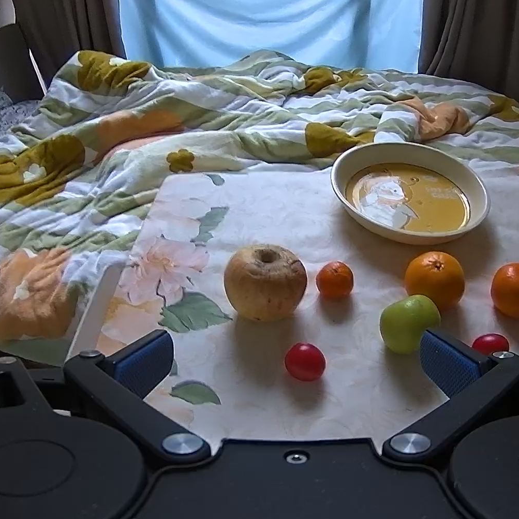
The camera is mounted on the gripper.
If a caption for this image read 'the red tomato at (x=302, y=361) is on the right, the orange fruit at (x=435, y=275) is on the left', would the caption contain an error? yes
A hand sweeping in sideways from the left side of the frame would come level with which one first, the red tomato at (x=302, y=361) or the green apple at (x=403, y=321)? the red tomato
If only the left half of the picture were kept, would the green apple be cropped out? yes
